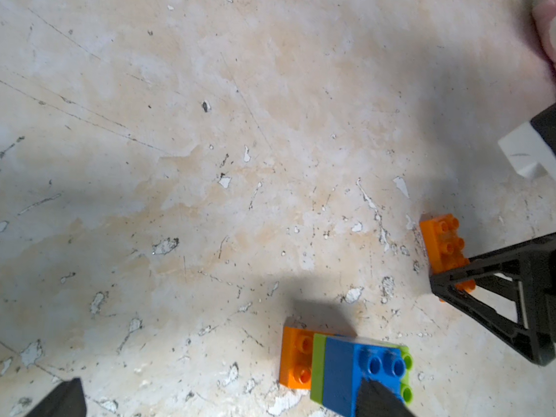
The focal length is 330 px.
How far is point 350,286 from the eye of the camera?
0.804 ft

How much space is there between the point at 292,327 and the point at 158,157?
0.125 metres

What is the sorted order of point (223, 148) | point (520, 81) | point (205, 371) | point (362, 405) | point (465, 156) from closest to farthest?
point (362, 405)
point (205, 371)
point (223, 148)
point (465, 156)
point (520, 81)

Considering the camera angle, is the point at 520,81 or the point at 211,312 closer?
the point at 211,312

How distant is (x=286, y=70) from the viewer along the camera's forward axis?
245 mm

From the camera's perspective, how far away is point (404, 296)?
10.81 inches

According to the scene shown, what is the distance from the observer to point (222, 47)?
21.7 cm

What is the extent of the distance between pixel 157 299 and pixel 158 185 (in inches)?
2.33

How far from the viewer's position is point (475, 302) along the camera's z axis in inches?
10.01

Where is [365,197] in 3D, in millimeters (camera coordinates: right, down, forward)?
(65, -7, 268)

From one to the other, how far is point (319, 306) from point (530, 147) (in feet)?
0.494

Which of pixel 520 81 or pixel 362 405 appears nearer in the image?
pixel 362 405

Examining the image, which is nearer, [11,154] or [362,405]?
[362,405]

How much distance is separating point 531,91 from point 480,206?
0.662ft

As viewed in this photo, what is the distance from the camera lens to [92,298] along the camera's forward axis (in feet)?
0.495

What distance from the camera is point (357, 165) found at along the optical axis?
269 mm

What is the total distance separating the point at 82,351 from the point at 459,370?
0.952ft

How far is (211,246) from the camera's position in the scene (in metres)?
0.191

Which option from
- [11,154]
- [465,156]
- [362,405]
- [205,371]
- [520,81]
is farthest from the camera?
[520,81]

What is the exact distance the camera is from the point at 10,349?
12.9cm

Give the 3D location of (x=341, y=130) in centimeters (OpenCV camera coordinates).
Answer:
(4.7, -5.7, 26.6)

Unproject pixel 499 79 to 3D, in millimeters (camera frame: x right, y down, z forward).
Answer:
(245, -137, 420)

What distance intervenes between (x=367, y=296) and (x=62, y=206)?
209 millimetres
